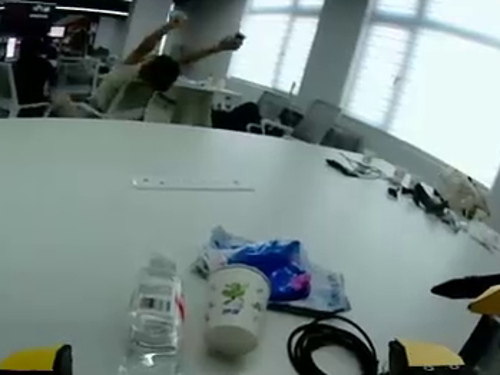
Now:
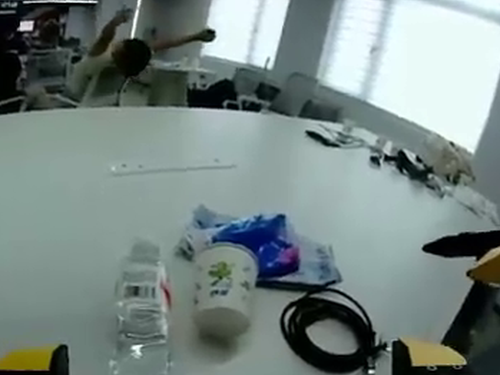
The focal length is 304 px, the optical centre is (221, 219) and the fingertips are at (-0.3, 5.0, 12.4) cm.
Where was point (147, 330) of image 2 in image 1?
[159, 341]
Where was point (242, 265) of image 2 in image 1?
[255, 287]
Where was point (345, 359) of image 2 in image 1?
out of view
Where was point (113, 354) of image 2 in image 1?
[123, 360]
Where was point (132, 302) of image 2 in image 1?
[146, 313]
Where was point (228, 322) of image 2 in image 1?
[237, 341]
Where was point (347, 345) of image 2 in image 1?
[351, 372]
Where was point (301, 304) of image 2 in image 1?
[309, 329]
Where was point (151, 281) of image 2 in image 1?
[166, 295]
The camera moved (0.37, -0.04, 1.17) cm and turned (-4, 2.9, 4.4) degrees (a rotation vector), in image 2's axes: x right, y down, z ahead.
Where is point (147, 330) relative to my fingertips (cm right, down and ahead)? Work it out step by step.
Match in image 1: (159, 341)
Lens distortion: too large to triangulate
Depth by eye ≈ 24.9 cm
Right of the camera ≈ -6.5 cm
Down from the camera ≈ 9.8 cm
From the fingertips = (right, down, depth) - fingertips = (-6.5, 9.8, 24.9) - (-0.3, 5.0, 12.4) = (-6.2, 4.8, 12.5) cm
Would closing now pinch that exact spot? no
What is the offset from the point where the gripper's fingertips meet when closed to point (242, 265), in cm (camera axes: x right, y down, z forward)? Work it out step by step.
Match in image 1: (255, 287)
Lens distortion: small
Without the rotation = (255, 287) rotated by (4, -2.9, -4.4) degrees = (243, 263)
Parallax in y = 263 - 265 = -2 px, too small to triangulate
Depth by eye ≈ 30.8 cm
Right of the camera = (x - centre x) * depth / focal length = (242 - 221) * 30.8 / 304 = 2.1 cm
Down from the camera = (y - centre y) * depth / focal length = (265 - 219) * 30.8 / 304 = 4.7 cm
From the fingertips = (right, down, depth) - fingertips = (2.1, 4.7, 30.8) - (-0.3, 5.0, 12.4) = (2.4, -0.3, 18.4) cm
Would closing now pinch that exact spot? no
